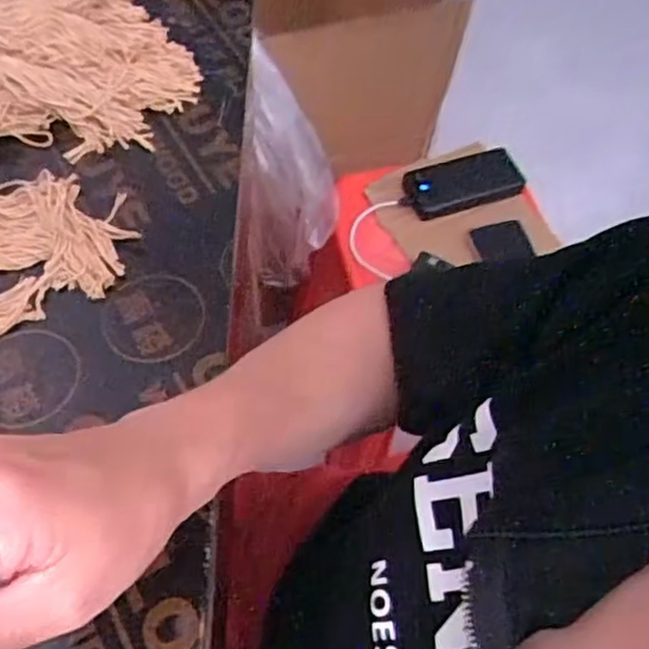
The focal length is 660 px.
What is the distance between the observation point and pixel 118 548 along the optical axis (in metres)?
0.22

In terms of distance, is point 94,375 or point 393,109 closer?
point 94,375

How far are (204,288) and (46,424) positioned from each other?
0.12m

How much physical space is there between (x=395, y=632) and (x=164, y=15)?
1.639 ft

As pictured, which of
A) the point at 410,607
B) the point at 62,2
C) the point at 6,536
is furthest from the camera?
the point at 62,2

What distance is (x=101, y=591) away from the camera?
218 millimetres

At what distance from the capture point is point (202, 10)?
0.56m

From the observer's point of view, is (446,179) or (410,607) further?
(446,179)

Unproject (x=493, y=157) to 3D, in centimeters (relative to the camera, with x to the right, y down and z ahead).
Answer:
(23.4, -23.1, 91.7)

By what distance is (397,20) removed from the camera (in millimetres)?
779

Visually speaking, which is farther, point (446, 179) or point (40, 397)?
point (446, 179)

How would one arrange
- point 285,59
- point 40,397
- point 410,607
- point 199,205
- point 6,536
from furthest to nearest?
1. point 285,59
2. point 199,205
3. point 40,397
4. point 410,607
5. point 6,536

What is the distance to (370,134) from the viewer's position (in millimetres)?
950

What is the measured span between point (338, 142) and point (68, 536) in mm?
809

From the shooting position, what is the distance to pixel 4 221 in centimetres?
43.6

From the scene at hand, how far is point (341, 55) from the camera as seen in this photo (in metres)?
0.79

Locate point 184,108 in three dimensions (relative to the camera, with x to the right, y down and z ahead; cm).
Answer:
(-10.8, -16.6, 50.8)

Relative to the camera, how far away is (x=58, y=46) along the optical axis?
497 millimetres

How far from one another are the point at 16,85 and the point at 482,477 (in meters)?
0.42

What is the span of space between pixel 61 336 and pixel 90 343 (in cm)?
1.9

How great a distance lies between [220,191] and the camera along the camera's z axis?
467 millimetres

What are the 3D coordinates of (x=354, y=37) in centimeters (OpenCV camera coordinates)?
(3.5, -33.5, 77.3)

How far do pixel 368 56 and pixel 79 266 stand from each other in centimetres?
52.8
